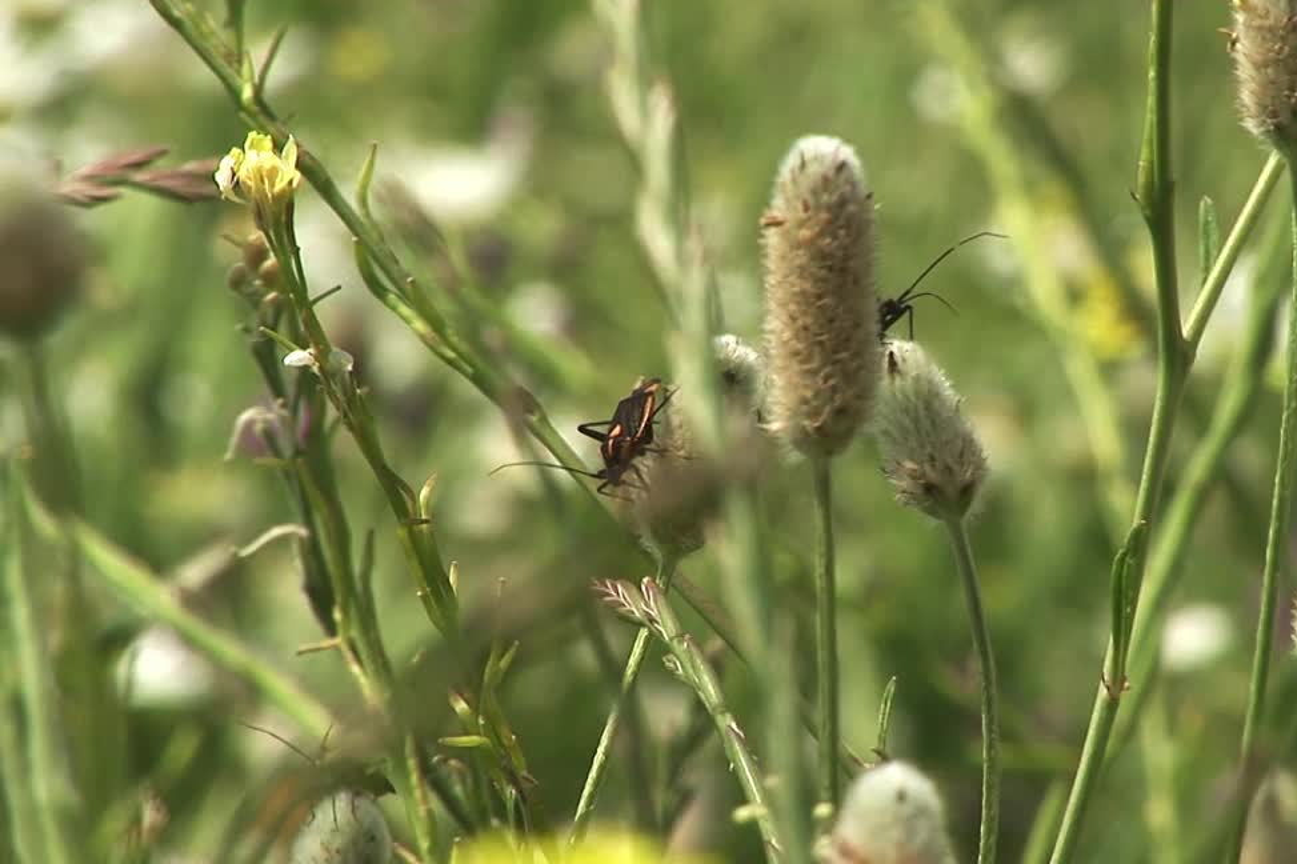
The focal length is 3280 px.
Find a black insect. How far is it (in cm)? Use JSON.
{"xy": [623, 436], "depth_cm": 23.7}
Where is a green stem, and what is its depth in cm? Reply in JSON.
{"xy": [1280, 479], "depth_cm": 21.8}
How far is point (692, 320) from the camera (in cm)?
18.2
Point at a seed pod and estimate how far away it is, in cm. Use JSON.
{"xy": [820, 298], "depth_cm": 21.8}
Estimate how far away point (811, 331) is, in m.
0.218
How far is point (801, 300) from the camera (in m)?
0.218
